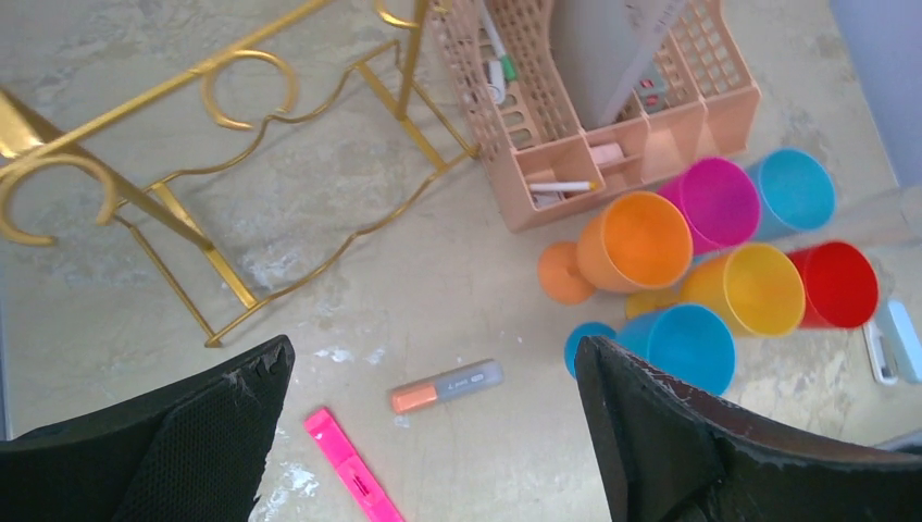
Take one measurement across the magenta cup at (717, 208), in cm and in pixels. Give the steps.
Physical size: about 8.4 cm
Edges: (693, 165), (738, 244)
Apparent size = sqrt((738 - 693)^2 + (244 - 165)^2) = 91 px
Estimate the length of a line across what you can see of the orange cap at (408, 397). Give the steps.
Physical size: about 4.5 cm
Edges: (391, 403), (435, 390)
Apparent size = sqrt((435 - 391)^2 + (403 - 390)^2) = 46 px
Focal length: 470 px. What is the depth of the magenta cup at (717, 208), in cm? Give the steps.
Depth = focal length * physical size / apparent size = 470 * 8.4 / 91 = 43.4 cm
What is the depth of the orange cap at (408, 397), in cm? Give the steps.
Depth = focal length * physical size / apparent size = 470 * 4.5 / 46 = 46.0 cm
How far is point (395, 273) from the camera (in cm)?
50.7
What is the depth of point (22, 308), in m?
0.431
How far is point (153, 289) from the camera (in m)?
0.456
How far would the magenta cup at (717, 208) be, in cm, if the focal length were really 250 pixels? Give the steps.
Depth = focal length * physical size / apparent size = 250 * 8.4 / 91 = 23.1 cm
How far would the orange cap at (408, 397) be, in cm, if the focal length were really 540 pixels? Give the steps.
Depth = focal length * physical size / apparent size = 540 * 4.5 / 46 = 52.8 cm
